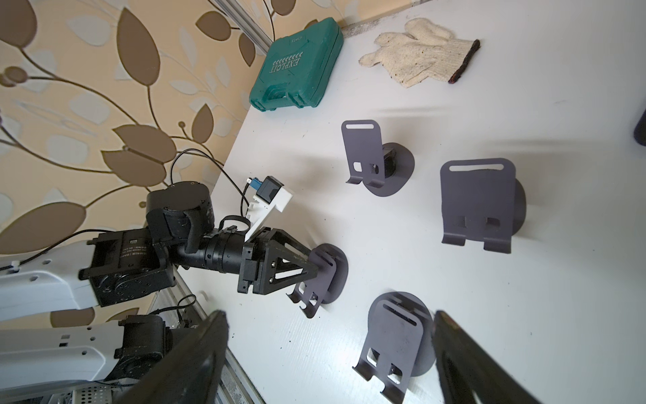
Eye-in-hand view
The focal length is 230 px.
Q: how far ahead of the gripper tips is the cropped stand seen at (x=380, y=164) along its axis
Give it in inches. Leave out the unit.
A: 8.7
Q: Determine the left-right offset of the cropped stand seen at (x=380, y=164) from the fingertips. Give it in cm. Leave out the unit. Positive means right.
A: +6.6
